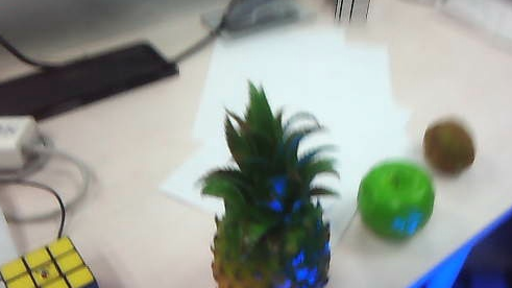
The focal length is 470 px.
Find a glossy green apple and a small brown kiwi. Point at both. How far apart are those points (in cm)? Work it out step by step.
Glossy green apple: pixel (396, 192), depth ≈ 46.7 cm
Small brown kiwi: pixel (447, 141), depth ≈ 55.8 cm
Gap in the image plane ≈ 9.7 cm
Depth gap = 55.8 - 46.7 = 9.1 cm
Distance = √(gap in the image plane² + depth gap²) = √(9.7² + 9.1²) = 13.3 cm
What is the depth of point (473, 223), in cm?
53.1
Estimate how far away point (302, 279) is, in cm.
36.2
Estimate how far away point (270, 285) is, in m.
0.359
